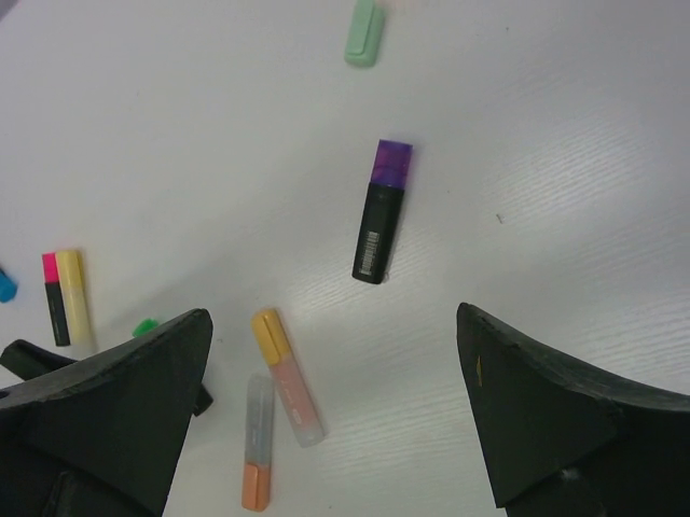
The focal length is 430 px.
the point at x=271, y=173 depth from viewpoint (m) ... 0.361
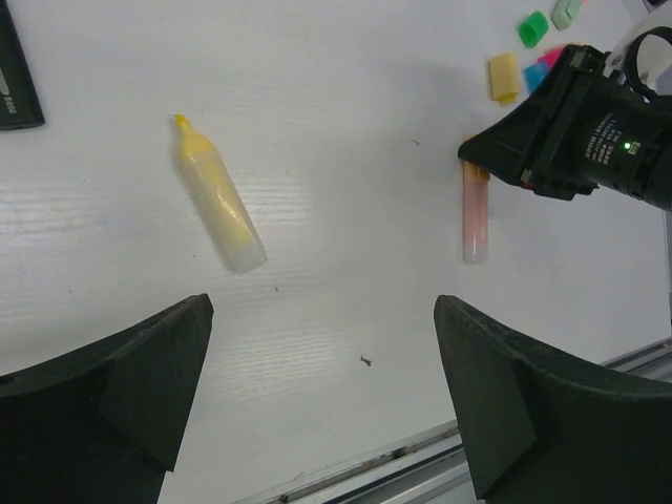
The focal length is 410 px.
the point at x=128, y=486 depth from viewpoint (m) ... 0.093
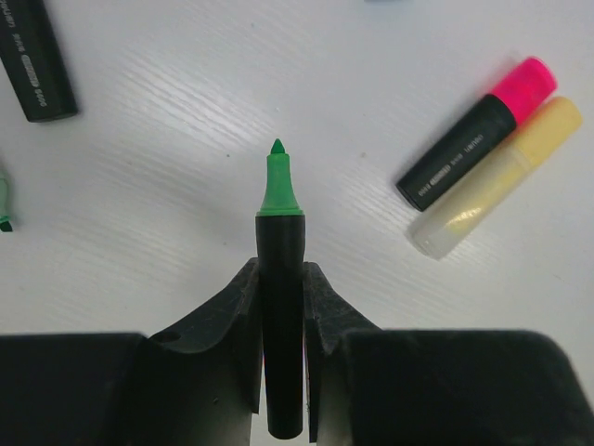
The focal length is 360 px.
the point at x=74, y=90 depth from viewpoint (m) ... 0.184
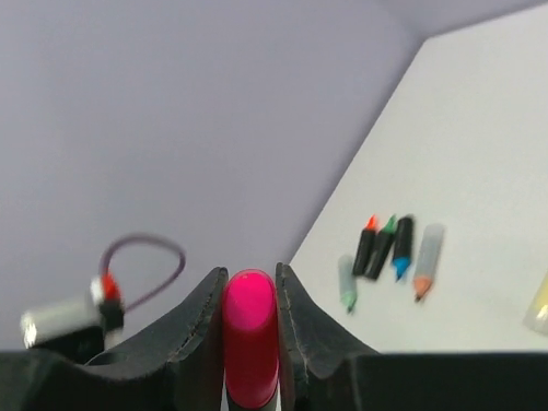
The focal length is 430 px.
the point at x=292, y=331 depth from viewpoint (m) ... 0.088
